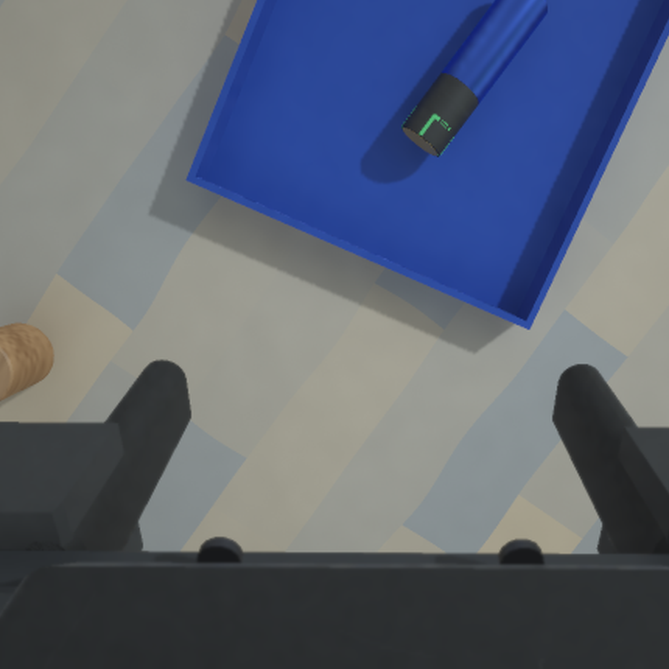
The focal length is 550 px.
how much do we translate the arm in the plane normal to the approach direction to target the battery at x=475, y=67
Use mm. No need to be exact. Use a full sentence.

Lining the jaws up with the battery at x=475, y=67 requires a translation of 36 mm to the right and 59 mm up.

How far is the tray at x=385, y=45 in front of your fingers, counting only the direction they point? Use mm. No need to be exact. Use a full sentence.

Counting only the direction the gripper points, the tray at x=385, y=45 is ahead of the jaw tips by 138 mm.

Would you say the end effector should go up or down, in its camera view, to point directly at the tray at x=385, y=45? Use a full sentence.

To point straight at the tray at x=385, y=45, the robot's hand shifts in its camera picture up.

What is the depth gap between the gripper fingertips and the battery at x=475, y=67, along the approach direction only? Use mm. No need to be exact. Use a full sentence.

Along the tool axis, the battery at x=475, y=67 sits beyond the tool tip by 118 mm.

gripper to the spot at pixel x=266, y=531 move?? left right up down fwd back
Use mm. No need to be exact. Use a full sentence.

Relative to the jaws and in their own frame, the spot at pixel x=266, y=531 is 46 mm to the left, 124 mm down and 84 mm forward.

